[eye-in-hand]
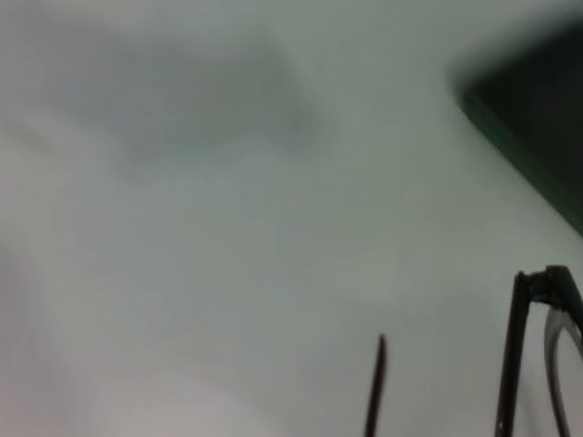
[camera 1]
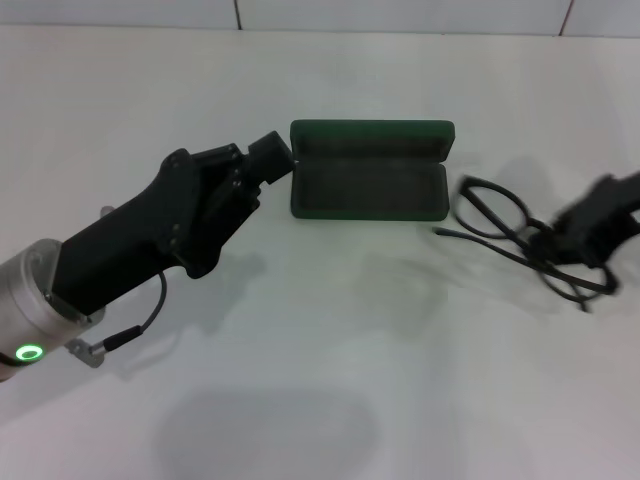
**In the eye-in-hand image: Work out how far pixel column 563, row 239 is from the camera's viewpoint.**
0.327 metres

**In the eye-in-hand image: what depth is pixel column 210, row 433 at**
0.317 metres

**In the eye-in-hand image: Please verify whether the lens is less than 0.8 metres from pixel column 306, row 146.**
yes

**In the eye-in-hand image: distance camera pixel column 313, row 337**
0.331 metres

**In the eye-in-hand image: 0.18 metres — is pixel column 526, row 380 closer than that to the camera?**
no

